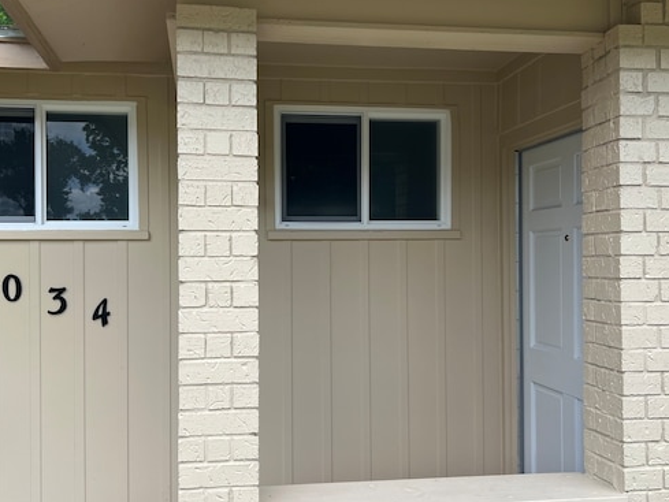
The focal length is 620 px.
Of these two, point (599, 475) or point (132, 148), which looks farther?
point (132, 148)

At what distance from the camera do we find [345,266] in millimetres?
3384

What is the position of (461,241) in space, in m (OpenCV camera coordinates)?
(0.70, -0.05, 3.50)

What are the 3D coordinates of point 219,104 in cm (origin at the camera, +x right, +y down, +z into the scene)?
(-39, -49, 208)

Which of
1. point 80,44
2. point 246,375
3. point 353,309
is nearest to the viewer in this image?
point 246,375

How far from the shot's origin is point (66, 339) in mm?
3154

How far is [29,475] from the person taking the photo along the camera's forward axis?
3.09m

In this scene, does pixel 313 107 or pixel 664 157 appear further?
pixel 313 107

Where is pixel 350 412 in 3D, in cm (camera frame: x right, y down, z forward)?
(9, 87, 338)

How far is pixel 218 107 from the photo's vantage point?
81.8 inches

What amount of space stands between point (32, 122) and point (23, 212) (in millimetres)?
476

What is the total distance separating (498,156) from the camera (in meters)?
3.55

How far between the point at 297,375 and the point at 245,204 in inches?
58.9

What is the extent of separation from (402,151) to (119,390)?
1.99 meters

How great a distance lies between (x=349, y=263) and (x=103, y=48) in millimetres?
1641

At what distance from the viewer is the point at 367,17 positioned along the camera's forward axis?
2206 mm

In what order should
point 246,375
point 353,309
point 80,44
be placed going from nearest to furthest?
point 246,375 < point 80,44 < point 353,309

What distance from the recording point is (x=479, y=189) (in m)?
3.53

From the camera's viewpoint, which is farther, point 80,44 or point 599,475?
point 80,44

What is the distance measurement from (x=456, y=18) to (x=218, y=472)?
1782 mm

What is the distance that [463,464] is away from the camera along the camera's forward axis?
11.4 feet

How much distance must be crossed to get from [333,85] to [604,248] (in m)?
1.68

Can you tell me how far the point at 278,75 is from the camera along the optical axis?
131 inches
